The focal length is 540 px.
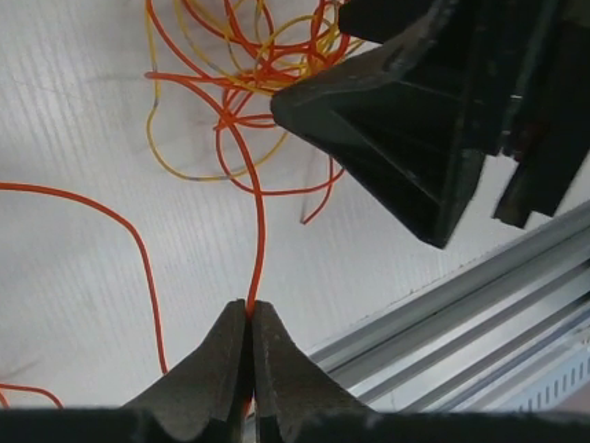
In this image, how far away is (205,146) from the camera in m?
0.254

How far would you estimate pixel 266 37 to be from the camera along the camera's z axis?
26.0cm

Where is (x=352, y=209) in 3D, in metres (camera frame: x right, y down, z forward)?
(0.032, -0.006, 0.309)

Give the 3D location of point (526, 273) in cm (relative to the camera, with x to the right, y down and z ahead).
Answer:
(17.0, 3.8, 40.8)

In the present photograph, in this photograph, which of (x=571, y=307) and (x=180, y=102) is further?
(x=571, y=307)

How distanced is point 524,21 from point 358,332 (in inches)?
9.96

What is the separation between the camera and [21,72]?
0.207 m

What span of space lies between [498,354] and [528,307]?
0.043 meters

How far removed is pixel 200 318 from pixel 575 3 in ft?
0.710

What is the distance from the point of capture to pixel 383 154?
0.560ft

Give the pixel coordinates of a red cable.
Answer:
(260,213)

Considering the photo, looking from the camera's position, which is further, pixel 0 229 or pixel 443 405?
pixel 443 405

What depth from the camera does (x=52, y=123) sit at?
21.7 centimetres

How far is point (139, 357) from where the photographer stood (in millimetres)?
257

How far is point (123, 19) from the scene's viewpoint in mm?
224

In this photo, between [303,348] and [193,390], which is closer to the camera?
[193,390]

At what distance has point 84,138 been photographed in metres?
0.225

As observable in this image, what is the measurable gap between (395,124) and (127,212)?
5.22 inches
